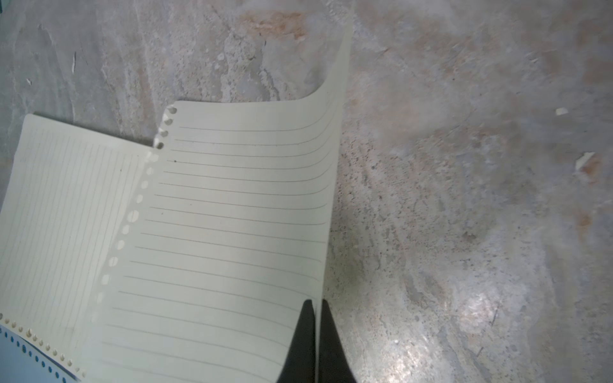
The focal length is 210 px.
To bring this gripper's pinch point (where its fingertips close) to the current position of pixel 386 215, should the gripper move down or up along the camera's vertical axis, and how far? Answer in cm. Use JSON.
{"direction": "up", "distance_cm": 3.5}

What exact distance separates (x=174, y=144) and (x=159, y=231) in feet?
0.209

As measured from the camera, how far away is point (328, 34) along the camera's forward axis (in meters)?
0.152

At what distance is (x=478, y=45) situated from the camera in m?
0.130

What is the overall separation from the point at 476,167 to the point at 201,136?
0.612 ft

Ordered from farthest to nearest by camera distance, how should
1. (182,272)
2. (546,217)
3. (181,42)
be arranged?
(181,42)
(182,272)
(546,217)

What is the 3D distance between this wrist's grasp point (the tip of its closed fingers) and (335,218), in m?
0.058

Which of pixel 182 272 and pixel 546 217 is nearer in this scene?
pixel 546 217

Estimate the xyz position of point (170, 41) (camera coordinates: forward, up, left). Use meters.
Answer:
(0.184, 0.119, 0.121)

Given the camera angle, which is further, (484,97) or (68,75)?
(68,75)

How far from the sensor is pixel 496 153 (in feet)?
0.404

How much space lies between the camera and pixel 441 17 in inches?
5.38

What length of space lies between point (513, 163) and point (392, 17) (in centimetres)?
11.3

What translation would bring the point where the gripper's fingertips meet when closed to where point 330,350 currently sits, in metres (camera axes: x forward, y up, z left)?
(-0.029, 0.004, -0.005)

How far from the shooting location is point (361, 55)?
0.146 m

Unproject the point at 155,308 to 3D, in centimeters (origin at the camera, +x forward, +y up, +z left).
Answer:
(15.4, -8.0, 11.2)

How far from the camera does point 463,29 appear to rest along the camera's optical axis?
133 mm

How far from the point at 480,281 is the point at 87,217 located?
0.290 m

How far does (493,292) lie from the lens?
0.118 metres

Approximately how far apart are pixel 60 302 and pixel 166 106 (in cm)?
17.0

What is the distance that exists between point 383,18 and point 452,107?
7.3 cm

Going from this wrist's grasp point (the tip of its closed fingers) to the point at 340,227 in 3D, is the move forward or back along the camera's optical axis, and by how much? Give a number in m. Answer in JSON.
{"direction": "forward", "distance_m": 0.044}

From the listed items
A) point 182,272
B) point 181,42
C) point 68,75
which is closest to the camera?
point 182,272

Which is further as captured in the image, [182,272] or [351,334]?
[182,272]

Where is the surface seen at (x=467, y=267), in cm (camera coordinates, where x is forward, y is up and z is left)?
(12.1, -4.1, -8.8)

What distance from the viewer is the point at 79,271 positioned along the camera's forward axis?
175mm

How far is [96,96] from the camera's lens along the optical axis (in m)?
0.197
